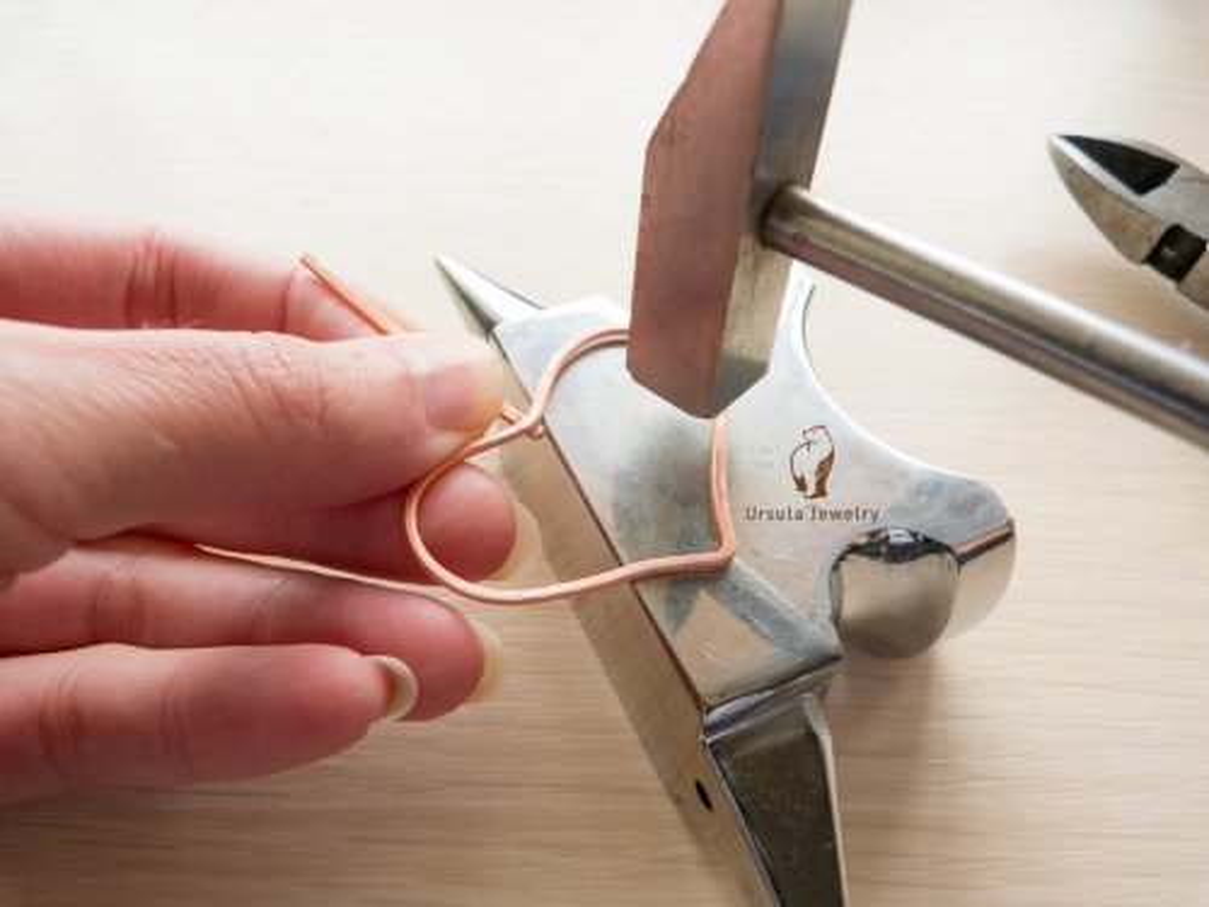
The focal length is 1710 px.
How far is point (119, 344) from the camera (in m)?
0.183
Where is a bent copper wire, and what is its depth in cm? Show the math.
Location: (533, 429)
Endpoints: (301, 260), (721, 569)
Apparent span = √((721 − 301)² + (569 − 260)²) = 521 px
Real span ≈ 6.3 cm
Distance = focal length × real span / apparent span = 1710 × 6.3 / 521 = 20.7 cm
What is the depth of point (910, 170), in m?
0.280
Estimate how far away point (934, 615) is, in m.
0.209
